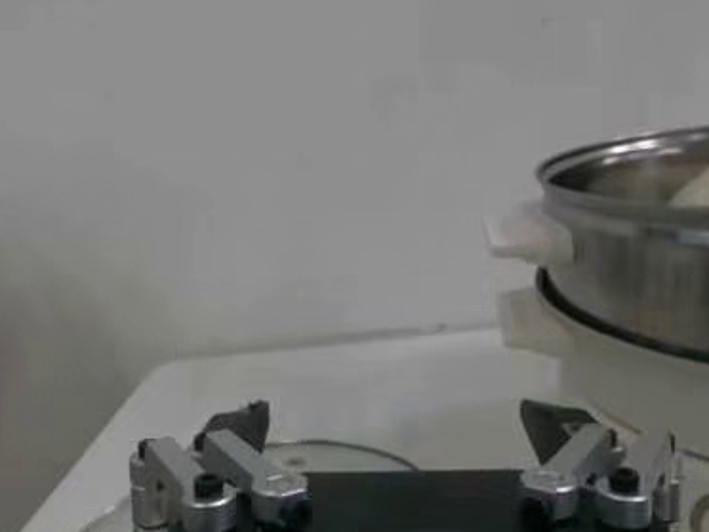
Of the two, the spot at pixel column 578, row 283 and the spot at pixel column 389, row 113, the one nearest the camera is the spot at pixel column 578, row 283.
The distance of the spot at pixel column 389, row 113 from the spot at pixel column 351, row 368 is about 27.2cm.
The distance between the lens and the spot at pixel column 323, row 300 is 72.4cm.
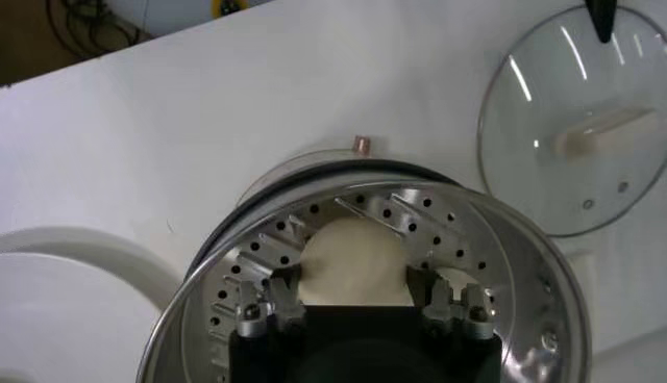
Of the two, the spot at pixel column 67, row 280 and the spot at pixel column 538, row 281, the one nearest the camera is the spot at pixel column 538, row 281.
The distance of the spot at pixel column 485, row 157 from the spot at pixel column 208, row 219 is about 33.9cm.
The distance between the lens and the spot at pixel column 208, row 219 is 38.6cm.
